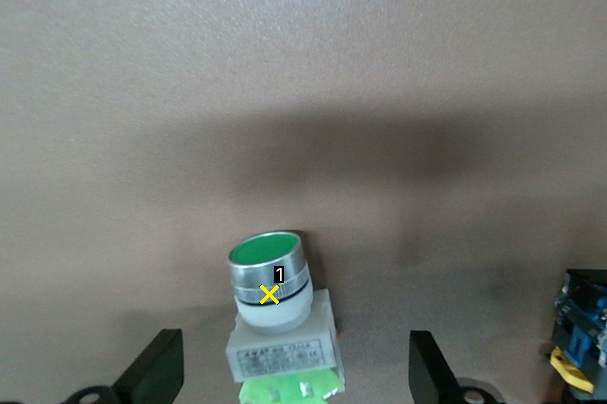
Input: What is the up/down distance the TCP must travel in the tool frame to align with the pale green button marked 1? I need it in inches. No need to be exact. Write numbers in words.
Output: up: one inch
